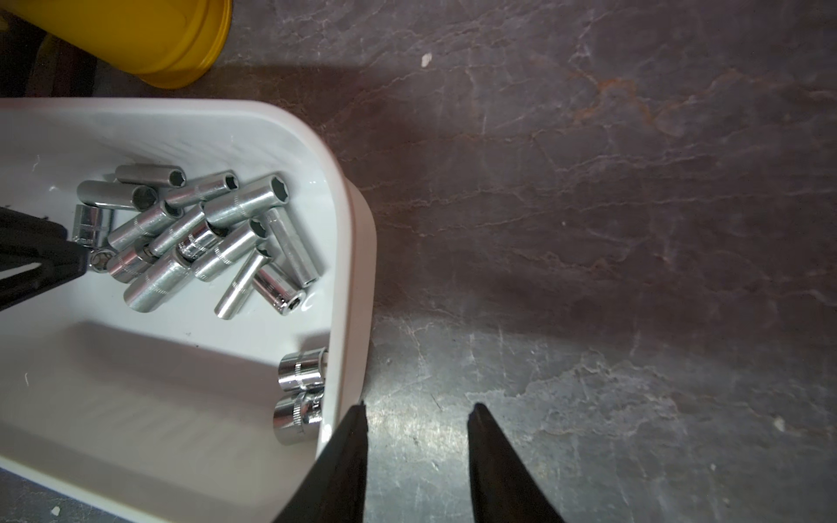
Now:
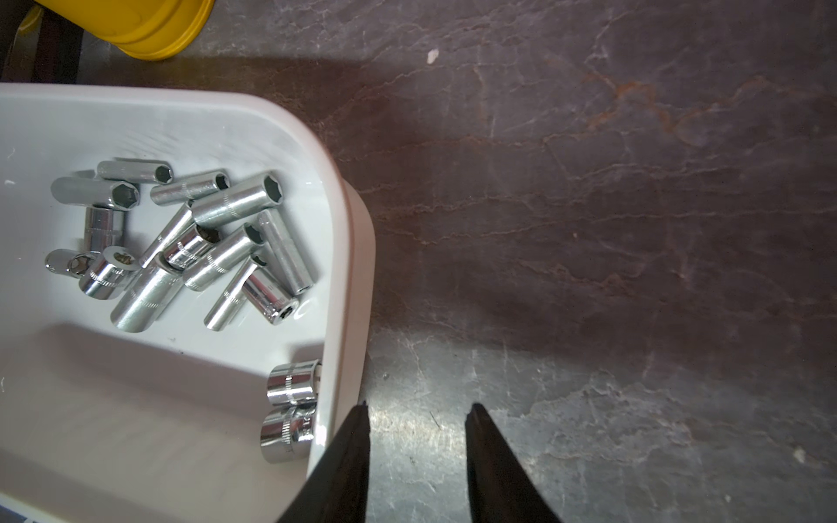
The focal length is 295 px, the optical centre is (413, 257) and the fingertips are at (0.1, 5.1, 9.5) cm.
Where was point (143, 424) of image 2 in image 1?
[162, 412]
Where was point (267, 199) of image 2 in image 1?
[274, 198]
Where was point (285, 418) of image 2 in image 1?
[296, 402]
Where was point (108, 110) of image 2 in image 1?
[124, 120]
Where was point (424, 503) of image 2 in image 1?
[428, 480]
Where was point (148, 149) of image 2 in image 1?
[162, 155]
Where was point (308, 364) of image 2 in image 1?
[316, 351]
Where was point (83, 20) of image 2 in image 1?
[105, 53]
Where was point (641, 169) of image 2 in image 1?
[623, 160]
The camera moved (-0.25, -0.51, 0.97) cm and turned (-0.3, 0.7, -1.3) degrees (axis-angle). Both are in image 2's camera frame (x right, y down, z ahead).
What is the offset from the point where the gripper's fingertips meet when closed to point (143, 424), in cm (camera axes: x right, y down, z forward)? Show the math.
In image 1: (162, 412)
Lens distortion: small
With the camera's turn undone = (162, 412) rotated by (0.3, -0.7, 1.3) degrees = (153, 406)
Parallax in y = 406 - 424 = -18 px
Pixels from centre = 406 - 257 = 149 px
Depth = (focal length * move down - pixels from centre * move ahead) / parallax = (295 * (-0.51) - 149 * 0.97) / (-18) = (-150.45 - 144.53) / (-18) = -294.98 / (-18) = 16.4 cm
Right of the camera ~ -15.1 cm
Down from the camera ~ 8.7 cm
Offset = (right, down, depth) - fingertips = (-15.1, 8.7, 16.4) - (0.1, 5.1, 9.5) = (-15.2, 3.6, 6.9) cm
Is that point where the fingertips would close? no
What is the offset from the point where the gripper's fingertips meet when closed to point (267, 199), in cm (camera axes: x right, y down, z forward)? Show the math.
In image 1: (274, 198)
Lens distortion: small
With the camera's turn undone = (274, 198) rotated by (0.3, -0.7, 1.3) degrees = (271, 193)
Parallax in y = 193 - 199 = -6 px, too small to triangulate
Estimated depth ~ 16.3 cm
Right of the camera ~ -8.1 cm
Down from the camera ~ -3.0 cm
Offset = (right, down, depth) - fingertips = (-8.1, -3.0, 16.3) - (0.1, 5.1, 9.5) = (-8.2, -8.1, 6.8) cm
Is that point where the fingertips would close? no
